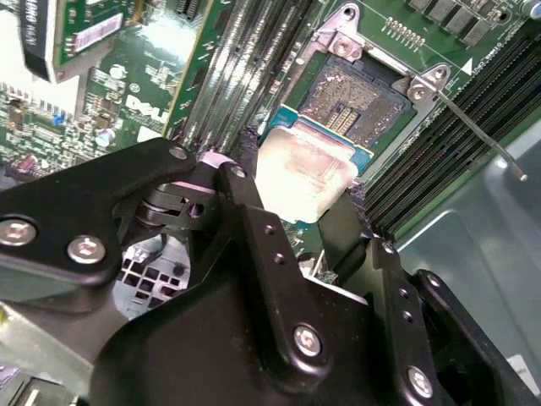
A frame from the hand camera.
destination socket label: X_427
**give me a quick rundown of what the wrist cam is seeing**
A black jointed gripper reaches over a green circuit board, with a shiny metal-topped chip between its fingers. Just beyond the chip is an open socket with a metal frame and a thin lever sticking out to the side. Rows of long slots run along both sides of the socket.

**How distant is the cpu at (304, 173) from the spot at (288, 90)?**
60 millimeters

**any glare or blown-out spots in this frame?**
Yes, bright glare at upper left

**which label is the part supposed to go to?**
X_427

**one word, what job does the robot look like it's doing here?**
Assembly

